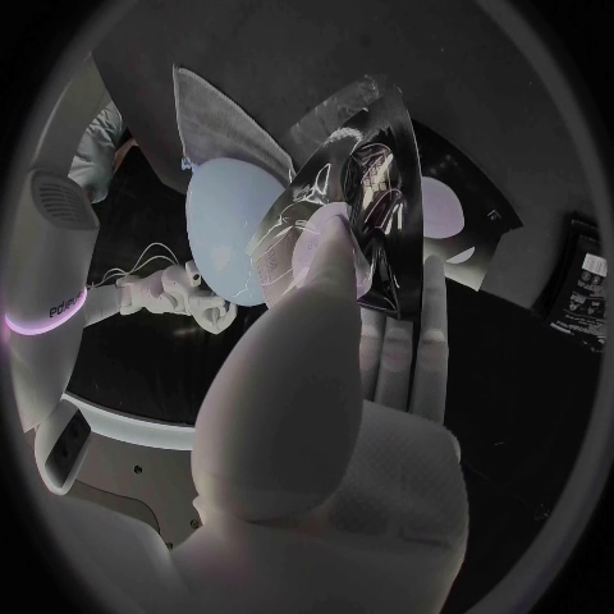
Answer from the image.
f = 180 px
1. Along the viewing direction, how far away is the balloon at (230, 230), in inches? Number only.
8.0
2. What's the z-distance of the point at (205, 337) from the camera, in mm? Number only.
1291
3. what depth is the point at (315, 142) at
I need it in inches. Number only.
6.0
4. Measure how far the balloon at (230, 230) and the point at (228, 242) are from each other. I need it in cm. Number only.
1.3
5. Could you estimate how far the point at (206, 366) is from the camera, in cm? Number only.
136.2
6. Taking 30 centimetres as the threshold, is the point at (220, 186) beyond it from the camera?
no
